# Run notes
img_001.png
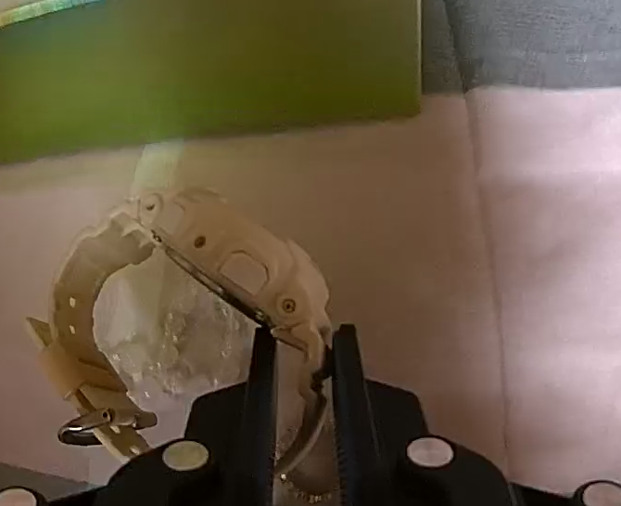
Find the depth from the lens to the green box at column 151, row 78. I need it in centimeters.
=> It's roughly 16.5 cm from the lens.
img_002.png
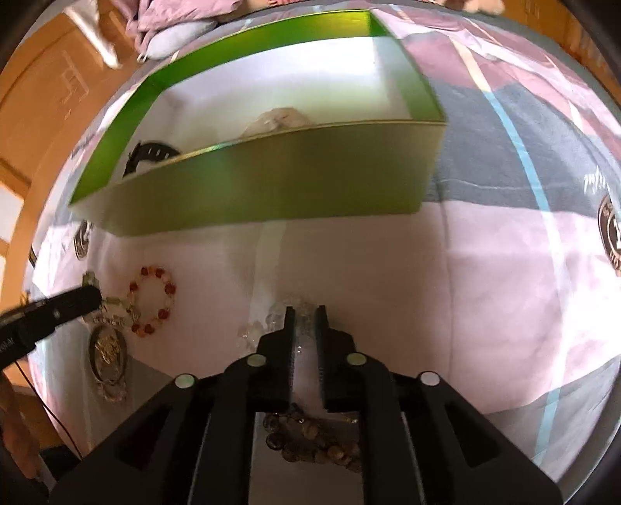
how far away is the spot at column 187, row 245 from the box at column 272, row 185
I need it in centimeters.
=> Around 9.2 cm, point to point.
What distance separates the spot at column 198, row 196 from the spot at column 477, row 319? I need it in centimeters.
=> 17.4 cm or so.
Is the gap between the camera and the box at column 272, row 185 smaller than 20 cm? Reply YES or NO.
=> YES.
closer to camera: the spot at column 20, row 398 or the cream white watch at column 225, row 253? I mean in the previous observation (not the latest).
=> The cream white watch at column 225, row 253 is closer to the camera.
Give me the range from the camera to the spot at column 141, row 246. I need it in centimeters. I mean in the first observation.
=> That's 11.8 cm.
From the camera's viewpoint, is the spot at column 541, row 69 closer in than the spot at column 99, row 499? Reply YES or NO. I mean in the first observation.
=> NO.
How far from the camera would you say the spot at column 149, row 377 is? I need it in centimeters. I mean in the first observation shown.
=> It's about 13.6 cm away.
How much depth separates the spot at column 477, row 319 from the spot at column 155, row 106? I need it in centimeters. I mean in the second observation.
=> My estimate is 11.0 cm.
